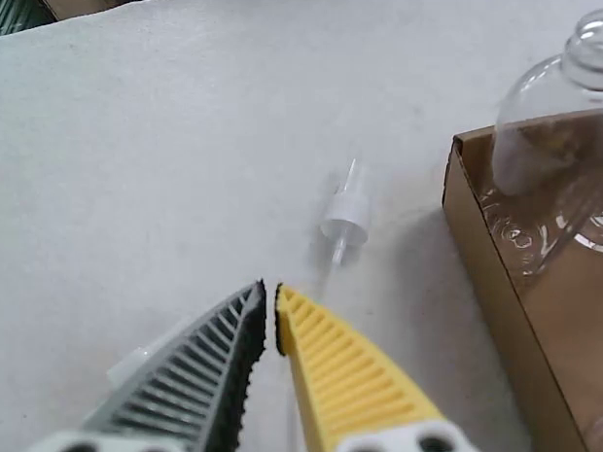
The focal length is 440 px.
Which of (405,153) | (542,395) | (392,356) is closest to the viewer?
(542,395)

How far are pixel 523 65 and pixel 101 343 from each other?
290 millimetres

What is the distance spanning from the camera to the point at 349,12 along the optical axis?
33.1 cm

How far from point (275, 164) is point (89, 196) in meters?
0.115

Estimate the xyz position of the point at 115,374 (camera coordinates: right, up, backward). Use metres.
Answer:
(-0.085, -0.068, -0.201)

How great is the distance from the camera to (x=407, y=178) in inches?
9.55

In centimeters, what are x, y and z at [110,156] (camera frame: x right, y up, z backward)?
(-12.3, 4.5, -28.4)

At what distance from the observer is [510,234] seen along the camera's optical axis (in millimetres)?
210

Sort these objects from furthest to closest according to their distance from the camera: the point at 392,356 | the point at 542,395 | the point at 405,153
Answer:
1. the point at 405,153
2. the point at 392,356
3. the point at 542,395

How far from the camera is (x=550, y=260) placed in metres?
0.203

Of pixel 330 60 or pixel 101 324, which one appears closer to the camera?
pixel 101 324

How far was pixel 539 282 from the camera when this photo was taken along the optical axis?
19.9cm

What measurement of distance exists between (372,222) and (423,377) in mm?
81

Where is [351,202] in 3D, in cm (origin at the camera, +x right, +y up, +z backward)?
(2.5, 1.2, -22.2)

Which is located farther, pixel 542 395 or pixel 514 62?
pixel 514 62

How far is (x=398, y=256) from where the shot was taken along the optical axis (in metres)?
0.218

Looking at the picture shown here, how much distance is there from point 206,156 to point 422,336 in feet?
0.542

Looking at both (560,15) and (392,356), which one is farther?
(560,15)

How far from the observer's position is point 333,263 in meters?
0.221

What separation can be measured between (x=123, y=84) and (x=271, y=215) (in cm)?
16.9

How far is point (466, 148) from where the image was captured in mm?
188

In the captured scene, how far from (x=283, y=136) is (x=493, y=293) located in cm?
15.4

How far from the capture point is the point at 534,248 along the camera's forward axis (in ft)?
0.674
